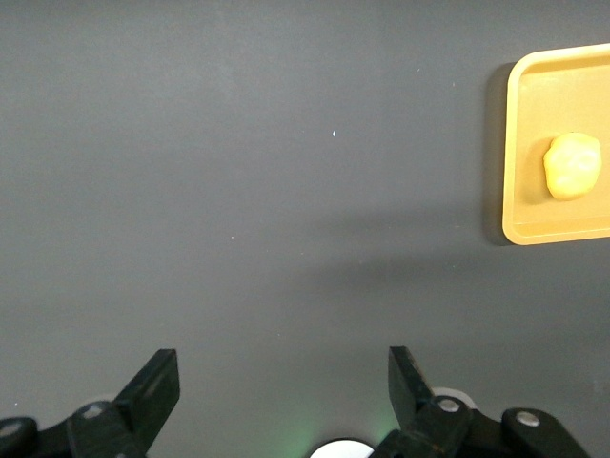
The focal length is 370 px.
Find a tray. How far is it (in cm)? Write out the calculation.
Pixel: (559, 86)
Edges: (556, 50), (556, 241)
Apparent size = 241 − 50 = 191 px
Real size ≈ 26.7 cm
Distance from the camera = focal length × real size ÷ apparent size = 370 × 26.7 ÷ 191 = 51.7 cm
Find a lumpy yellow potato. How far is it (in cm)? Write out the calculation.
Pixel: (573, 157)
Edges: (572, 133), (572, 198)
Apparent size = 198 − 133 = 65 px
Real size ≈ 9.0 cm
Distance from the camera = focal length × real size ÷ apparent size = 370 × 9.0 ÷ 65 = 51.2 cm
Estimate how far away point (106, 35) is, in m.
0.497
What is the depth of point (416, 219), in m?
0.569
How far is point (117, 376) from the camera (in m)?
0.652
